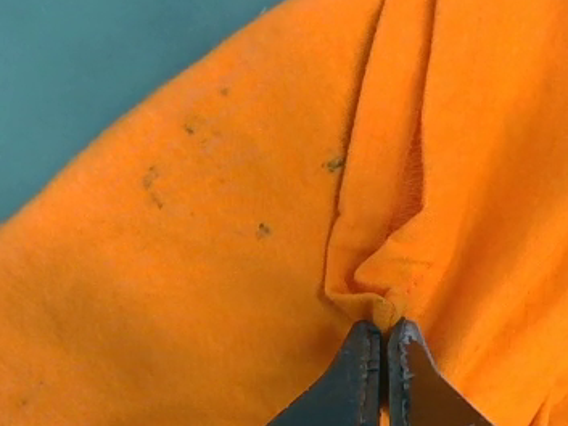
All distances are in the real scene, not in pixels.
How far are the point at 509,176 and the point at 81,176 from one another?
0.339 ft

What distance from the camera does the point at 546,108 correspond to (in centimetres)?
15.8

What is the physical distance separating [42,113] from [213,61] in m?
0.052

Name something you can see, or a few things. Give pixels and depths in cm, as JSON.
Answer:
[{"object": "orange cloth", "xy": [385, 306], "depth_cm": 14.7}]

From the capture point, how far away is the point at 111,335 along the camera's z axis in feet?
0.512

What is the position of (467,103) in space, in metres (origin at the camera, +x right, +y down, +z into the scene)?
(0.046, -0.028, 0.156)

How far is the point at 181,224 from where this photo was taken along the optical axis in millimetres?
153

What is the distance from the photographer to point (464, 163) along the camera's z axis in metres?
0.156

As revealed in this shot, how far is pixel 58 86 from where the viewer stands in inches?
6.81

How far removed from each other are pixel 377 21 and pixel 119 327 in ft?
0.317

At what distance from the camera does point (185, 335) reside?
156 mm

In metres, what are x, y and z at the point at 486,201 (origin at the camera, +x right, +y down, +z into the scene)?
(0.052, -0.003, 0.157)

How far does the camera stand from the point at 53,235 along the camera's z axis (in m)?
0.154

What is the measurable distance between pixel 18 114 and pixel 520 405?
0.150 metres

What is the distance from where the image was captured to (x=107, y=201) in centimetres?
15.2
